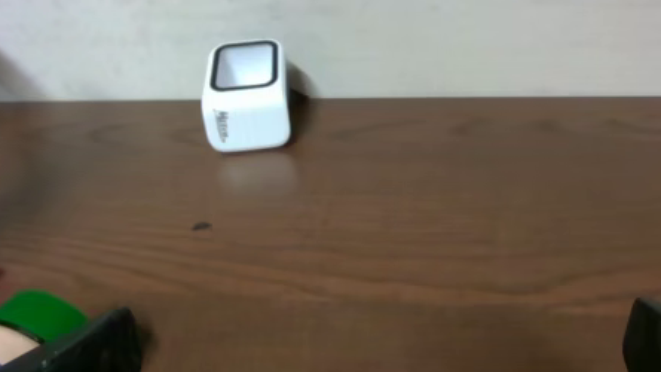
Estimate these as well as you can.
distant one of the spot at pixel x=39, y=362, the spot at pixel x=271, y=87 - The spot at pixel x=271, y=87.
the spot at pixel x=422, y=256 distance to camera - 357 mm.
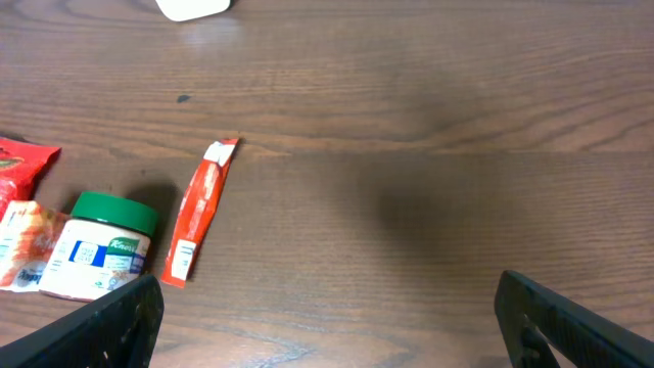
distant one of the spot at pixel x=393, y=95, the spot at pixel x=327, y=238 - The spot at pixel x=393, y=95.
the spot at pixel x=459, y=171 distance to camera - 322 mm.
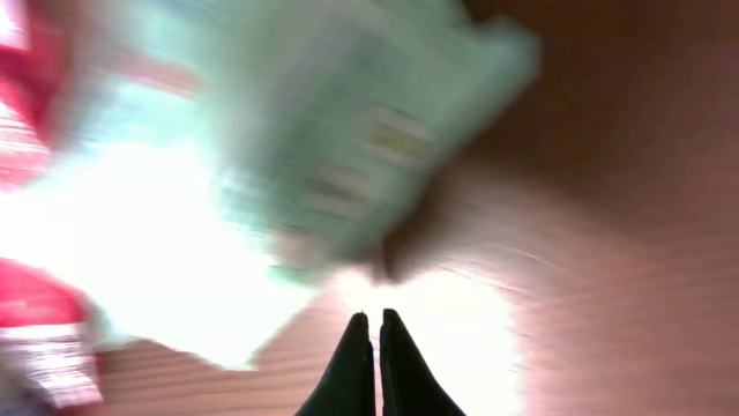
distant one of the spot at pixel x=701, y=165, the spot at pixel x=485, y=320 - The spot at pixel x=485, y=320.
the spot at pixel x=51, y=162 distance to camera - 97 mm.
